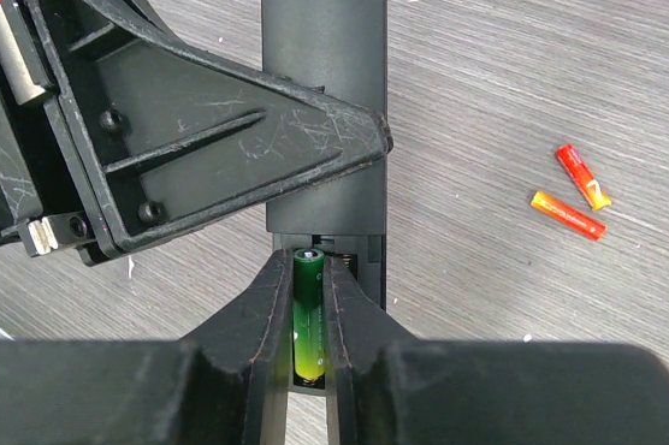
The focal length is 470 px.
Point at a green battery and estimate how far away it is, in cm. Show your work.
Pixel: (307, 259)
Endpoints: (308, 249), (308, 381)
Span in pixels = 381 − 249 = 132 px
Physical span ≈ 4.1 cm
Distance = focal length × physical span / span in pixels = 470 × 4.1 / 132 = 14.6 cm
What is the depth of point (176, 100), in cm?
13.9
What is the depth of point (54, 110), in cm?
13.1
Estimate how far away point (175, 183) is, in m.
0.142
